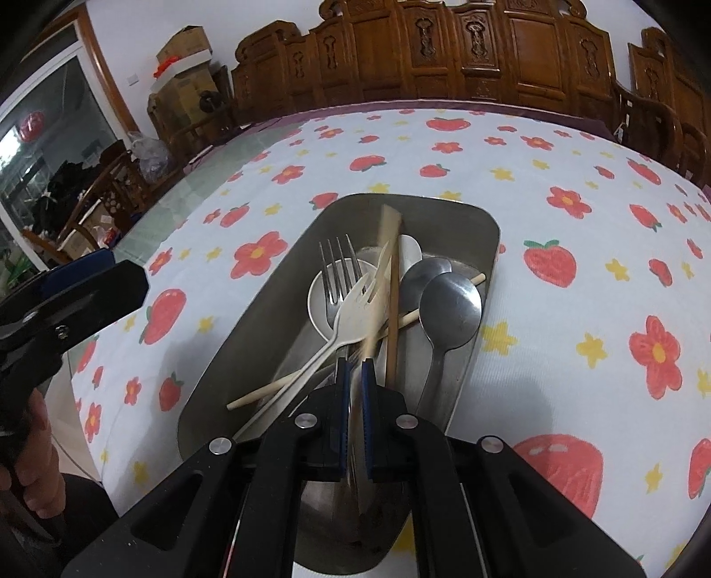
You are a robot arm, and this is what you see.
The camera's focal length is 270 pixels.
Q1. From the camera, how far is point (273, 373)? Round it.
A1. 18 cm

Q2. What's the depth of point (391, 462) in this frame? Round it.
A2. 6 cm

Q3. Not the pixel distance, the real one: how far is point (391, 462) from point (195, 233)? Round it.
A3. 42 cm

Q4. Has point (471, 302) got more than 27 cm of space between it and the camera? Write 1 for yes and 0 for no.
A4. 0

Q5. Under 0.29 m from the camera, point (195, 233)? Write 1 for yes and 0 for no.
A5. 0

